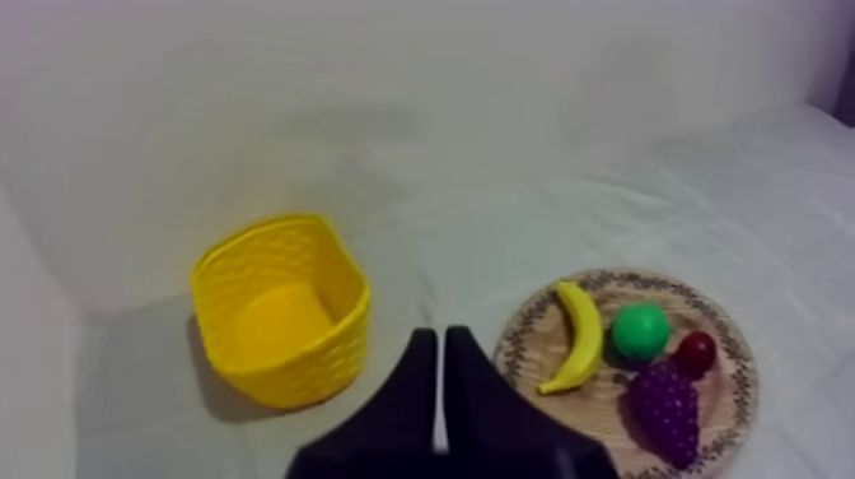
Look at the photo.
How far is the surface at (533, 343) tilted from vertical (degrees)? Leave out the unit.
82
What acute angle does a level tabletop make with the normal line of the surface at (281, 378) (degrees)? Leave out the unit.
11
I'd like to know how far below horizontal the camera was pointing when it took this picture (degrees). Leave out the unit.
40
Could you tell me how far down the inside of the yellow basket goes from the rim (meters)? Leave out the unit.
0.109
